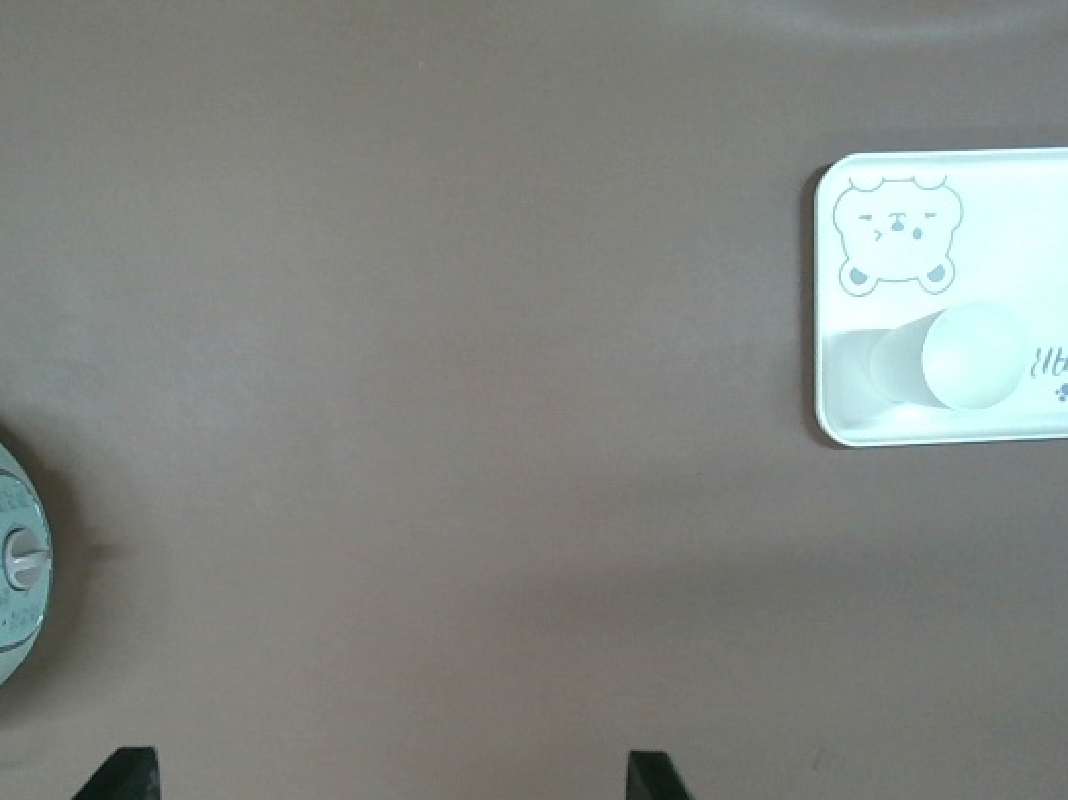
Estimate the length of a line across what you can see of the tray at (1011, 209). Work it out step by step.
Physical size ≈ 22.3 cm
Edge pixels: (951, 152), (951, 442)
Apparent size = 442 − 152 = 290 px
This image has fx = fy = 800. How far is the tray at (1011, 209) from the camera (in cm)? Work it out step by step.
Depth = focal length × physical size / apparent size = 800 × 22.3 / 290 = 61.5 cm
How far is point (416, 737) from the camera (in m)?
0.631
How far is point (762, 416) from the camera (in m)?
0.619
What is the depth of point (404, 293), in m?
0.599
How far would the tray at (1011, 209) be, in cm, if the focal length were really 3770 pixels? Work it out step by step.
Depth = focal length × physical size / apparent size = 3770 × 22.3 / 290 = 289.9 cm
